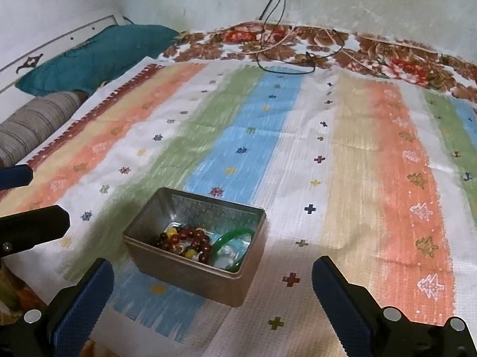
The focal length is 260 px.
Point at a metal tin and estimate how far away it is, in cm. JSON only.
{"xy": [169, 206], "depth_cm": 35.2}
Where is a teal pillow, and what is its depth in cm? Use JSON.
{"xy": [112, 51], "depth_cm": 86.0}
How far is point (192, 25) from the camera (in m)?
1.08
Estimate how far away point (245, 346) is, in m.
0.23
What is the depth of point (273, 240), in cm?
32.9
